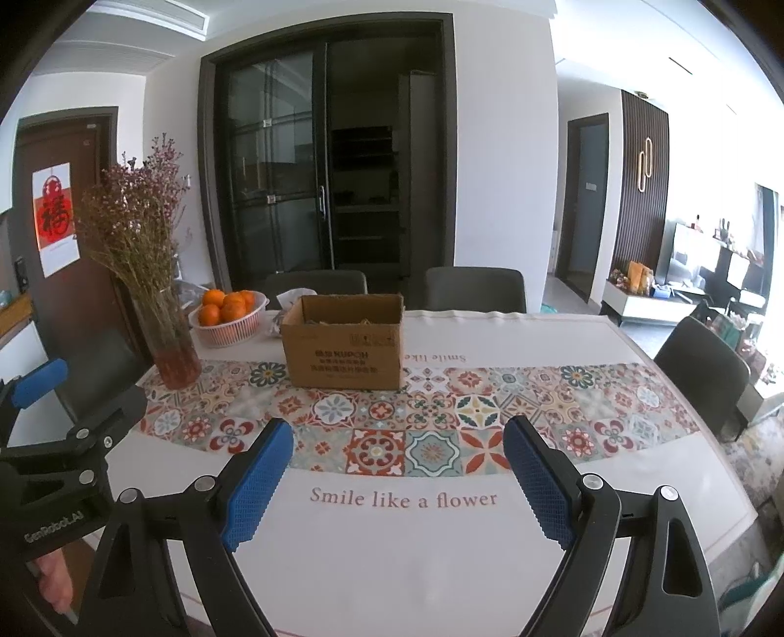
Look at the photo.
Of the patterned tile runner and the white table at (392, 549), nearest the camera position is the white table.
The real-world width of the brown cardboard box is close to 23 centimeters.
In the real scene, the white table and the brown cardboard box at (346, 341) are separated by 37 centimeters, point to point.
